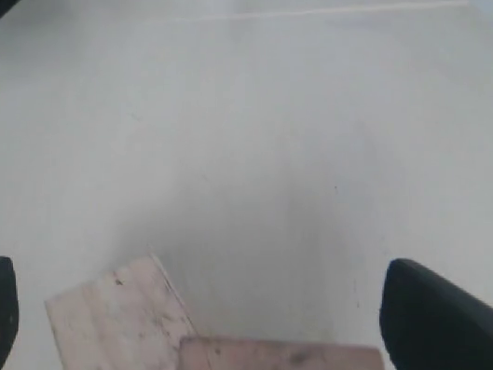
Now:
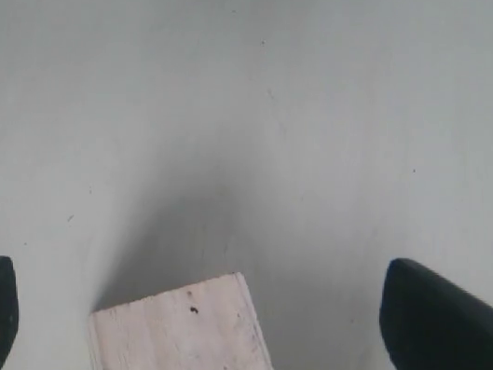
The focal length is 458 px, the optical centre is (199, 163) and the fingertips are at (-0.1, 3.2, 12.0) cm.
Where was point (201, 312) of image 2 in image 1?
[125, 283]
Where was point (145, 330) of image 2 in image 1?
[83, 302]
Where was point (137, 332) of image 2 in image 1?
[76, 305]
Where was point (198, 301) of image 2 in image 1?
[123, 277]
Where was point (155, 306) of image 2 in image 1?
[89, 287]
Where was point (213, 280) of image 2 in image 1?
[134, 263]
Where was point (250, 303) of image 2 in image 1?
[163, 269]
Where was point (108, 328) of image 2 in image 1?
[55, 307]
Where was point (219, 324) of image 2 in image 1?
[139, 286]
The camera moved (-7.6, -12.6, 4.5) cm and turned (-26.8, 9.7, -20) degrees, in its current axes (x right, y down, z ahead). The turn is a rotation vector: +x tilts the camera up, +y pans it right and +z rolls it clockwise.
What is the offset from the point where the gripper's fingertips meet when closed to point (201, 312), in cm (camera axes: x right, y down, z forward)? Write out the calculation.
In image 1: (125, 283)
Lens distortion: small
With the camera's turn undone = (125, 283) rotated by (26.8, -9.7, 20) degrees = (42, 20)
Disparity in y = 20 - 312 = -292 px
Pixels from centre = 20 - 163 = -143 px
Depth = (focal length * move down - pixels from centre * move ahead) / disparity = (458 * (-12.6) - (-143) * 4.5) / (-292) = (-5770.8 - (-643.5)) / (-292) = -5127.3 / (-292) = 17.6 cm
Right of the camera = (x - centre x) * depth / focal length = (201 - 199) * 17.6 / 458 = 0.1 cm
Down from the camera = (y - centre y) * depth / focal length = (312 - 163) * 17.6 / 458 = 5.7 cm
From the fingertips = (right, down, depth) - fingertips = (0.1, 5.7, 17.6) - (-0.1, 3.2, 12.0) = (0.2, 2.5, 5.6) cm
Would the fingertips close on that exact spot? no
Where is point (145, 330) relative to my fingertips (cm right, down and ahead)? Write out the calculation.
In image 1: (83, 302)
Lens distortion: small
With the camera's turn undone = (83, 302) rotated by (26.8, -9.7, 20) degrees = (-8, 23)
Disparity in y = 23 - 330 = -307 px
Pixels from centre = 23 - 163 = -140 px
Depth = (focal length * move down - pixels from centre * move ahead) / disparity = (458 * (-12.6) - (-140) * 4.5) / (-307) = (-5770.8 - (-630)) / (-307) = -5140.8 / (-307) = 16.7 cm
Right of the camera = (x - centre x) * depth / focal length = (145 - 199) * 16.7 / 458 = -2.0 cm
Down from the camera = (y - centre y) * depth / focal length = (330 - 163) * 16.7 / 458 = 6.1 cm
From the fingertips = (right, down, depth) - fingertips = (-2.0, 6.1, 16.7) - (-0.1, 3.2, 12.0) = (-1.9, 2.9, 4.7) cm
Would the fingertips close on that exact spot? no
